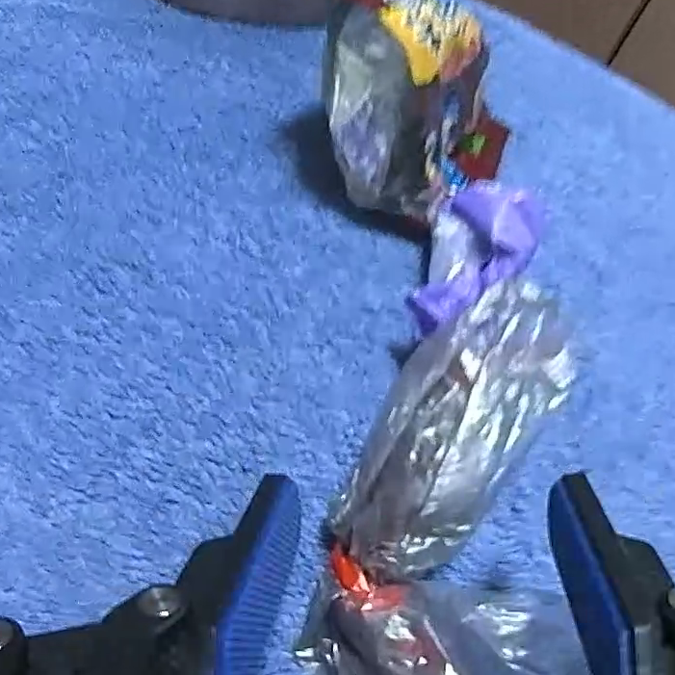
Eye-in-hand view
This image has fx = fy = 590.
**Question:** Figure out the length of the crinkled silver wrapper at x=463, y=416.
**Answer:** around 78 millimeters

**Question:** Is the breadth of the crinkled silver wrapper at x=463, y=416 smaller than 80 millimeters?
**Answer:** yes

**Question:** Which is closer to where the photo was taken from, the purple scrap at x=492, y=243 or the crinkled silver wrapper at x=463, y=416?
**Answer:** the crinkled silver wrapper

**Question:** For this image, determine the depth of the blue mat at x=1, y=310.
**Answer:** around 139 millimeters

